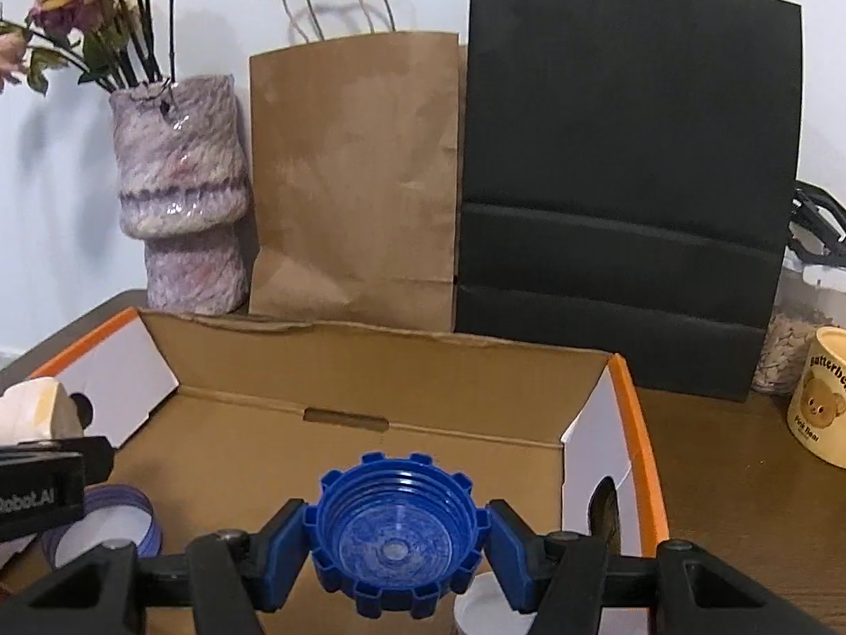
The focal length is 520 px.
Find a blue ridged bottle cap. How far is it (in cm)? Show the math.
Position in the image: (397, 534)
Opposite edges: (308, 535), (485, 535)
Apparent size = 485 - 308 = 177 px
Actual size ≈ 4.5 cm
Depth = focal length · actual size / apparent size = 520 · 4.5 / 177 = 13.2 cm
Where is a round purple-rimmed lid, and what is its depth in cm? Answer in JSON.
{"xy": [105, 524], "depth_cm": 25.0}
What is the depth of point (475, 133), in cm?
33.7
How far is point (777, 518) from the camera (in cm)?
25.1
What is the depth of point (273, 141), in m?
0.44
